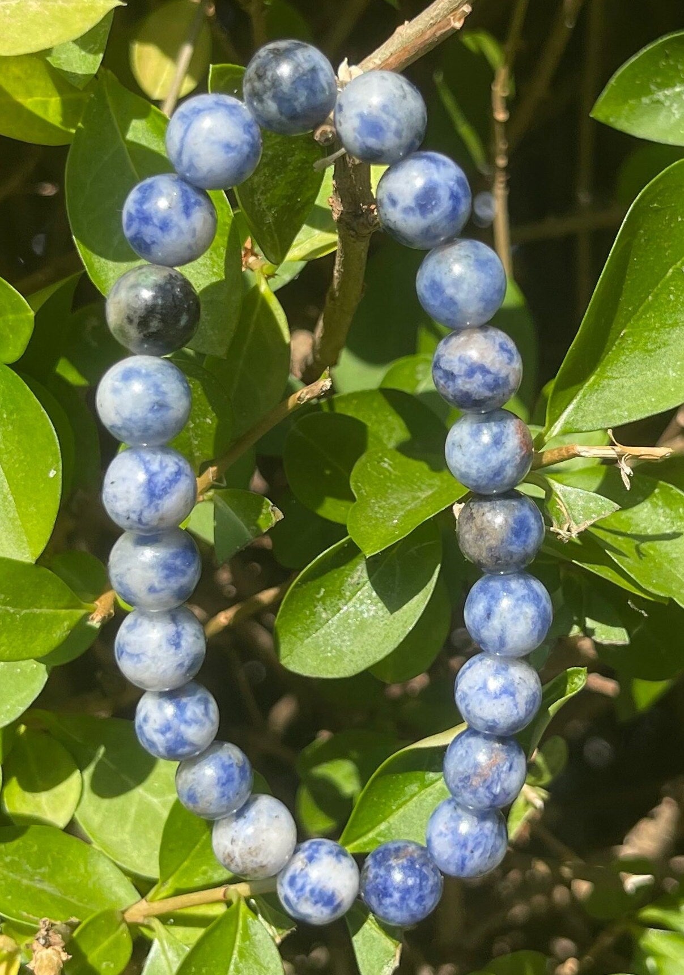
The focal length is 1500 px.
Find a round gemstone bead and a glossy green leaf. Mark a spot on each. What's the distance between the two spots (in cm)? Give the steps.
Round gemstone bead: pixel (424, 200), depth ≈ 12.6 cm
Glossy green leaf: pixel (106, 187), depth ≈ 14.3 cm
Difference across the image ≈ 3.0 cm
Depth difference = 14.3 - 12.6 = 1.7 cm
Straight-line distance = √(difference across the image² + depth difference²) = √(3.0² + 1.7²) = 3.4 cm
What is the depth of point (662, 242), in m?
0.134
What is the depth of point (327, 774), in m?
0.164
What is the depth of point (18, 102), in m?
0.145
